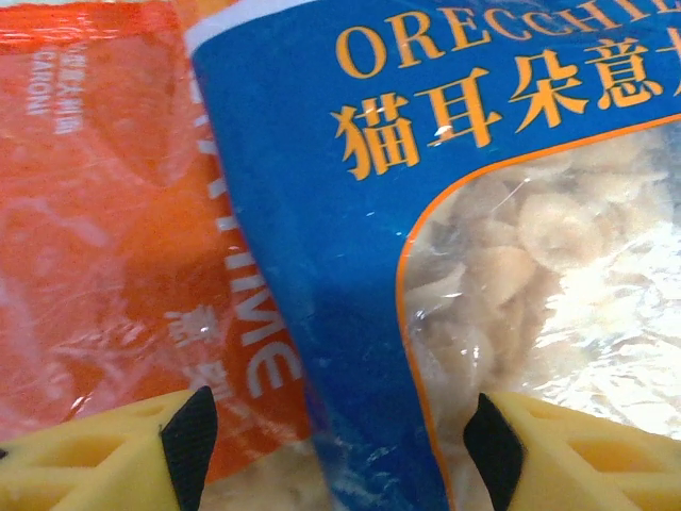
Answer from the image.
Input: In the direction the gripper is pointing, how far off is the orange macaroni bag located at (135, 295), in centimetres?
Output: 1.3 centimetres
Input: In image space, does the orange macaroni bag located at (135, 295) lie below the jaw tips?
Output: no
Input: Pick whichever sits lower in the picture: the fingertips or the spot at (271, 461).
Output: the spot at (271, 461)
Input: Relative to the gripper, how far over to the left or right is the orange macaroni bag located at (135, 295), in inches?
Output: left by 2.0 inches
